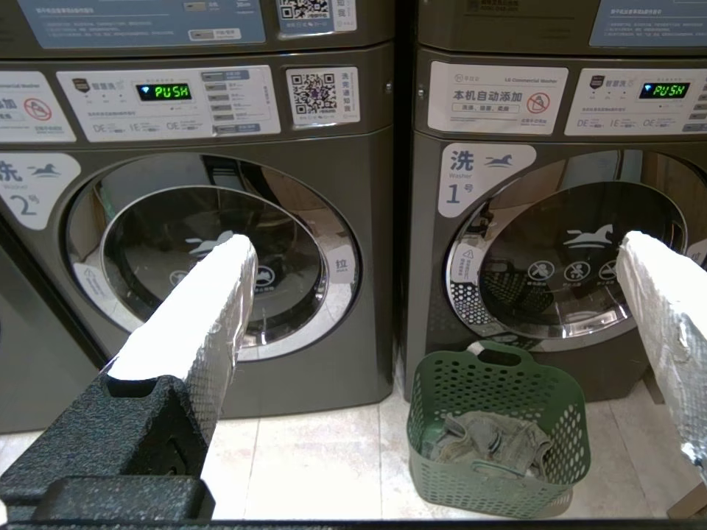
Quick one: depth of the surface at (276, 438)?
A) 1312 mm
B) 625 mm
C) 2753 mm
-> A
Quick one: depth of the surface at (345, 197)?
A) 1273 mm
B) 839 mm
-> B
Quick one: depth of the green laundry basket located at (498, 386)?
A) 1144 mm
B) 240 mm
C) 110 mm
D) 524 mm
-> A
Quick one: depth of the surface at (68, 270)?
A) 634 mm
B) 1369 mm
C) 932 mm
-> C
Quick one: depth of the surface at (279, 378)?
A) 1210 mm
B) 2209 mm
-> A
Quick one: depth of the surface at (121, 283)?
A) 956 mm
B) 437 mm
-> A
